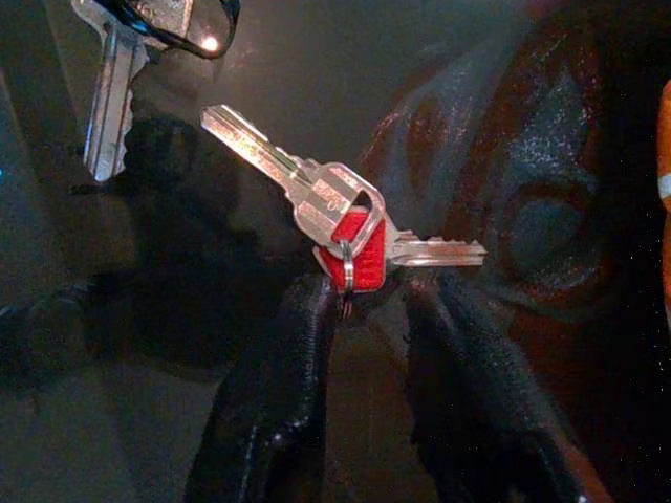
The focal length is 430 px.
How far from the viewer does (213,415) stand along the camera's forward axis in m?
0.062

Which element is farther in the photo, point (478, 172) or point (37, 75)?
point (478, 172)

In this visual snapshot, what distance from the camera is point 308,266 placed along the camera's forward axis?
0.111 m

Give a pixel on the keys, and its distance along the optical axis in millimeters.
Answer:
(345, 226), 107 millimeters

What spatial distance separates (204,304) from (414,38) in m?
0.090

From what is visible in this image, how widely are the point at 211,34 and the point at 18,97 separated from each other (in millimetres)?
41

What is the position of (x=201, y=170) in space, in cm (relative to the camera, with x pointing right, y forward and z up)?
(-3.2, 10.1, 1.8)

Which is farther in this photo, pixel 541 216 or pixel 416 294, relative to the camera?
pixel 541 216

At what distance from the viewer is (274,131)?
0.106 m

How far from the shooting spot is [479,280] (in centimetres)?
13.5

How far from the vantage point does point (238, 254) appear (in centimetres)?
10.7

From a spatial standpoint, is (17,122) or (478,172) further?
(478,172)

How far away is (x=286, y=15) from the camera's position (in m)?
0.104

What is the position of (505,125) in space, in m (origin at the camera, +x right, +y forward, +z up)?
(0.053, 0.131, 0.037)

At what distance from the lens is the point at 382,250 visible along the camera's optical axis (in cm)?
11.1

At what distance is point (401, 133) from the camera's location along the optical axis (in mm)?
119

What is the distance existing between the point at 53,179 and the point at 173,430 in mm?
65

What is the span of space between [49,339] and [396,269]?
0.086 meters
